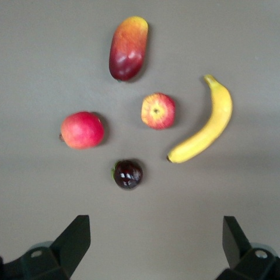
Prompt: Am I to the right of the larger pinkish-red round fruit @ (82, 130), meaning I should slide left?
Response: Yes.

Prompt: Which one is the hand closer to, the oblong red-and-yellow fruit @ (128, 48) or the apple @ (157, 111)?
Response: The apple.

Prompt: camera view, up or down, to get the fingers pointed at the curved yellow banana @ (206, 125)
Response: Up.

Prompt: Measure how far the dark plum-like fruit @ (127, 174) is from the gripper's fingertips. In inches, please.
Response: About 11.6 inches.

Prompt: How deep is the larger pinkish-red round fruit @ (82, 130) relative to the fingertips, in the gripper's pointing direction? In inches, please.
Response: About 10.4 inches.

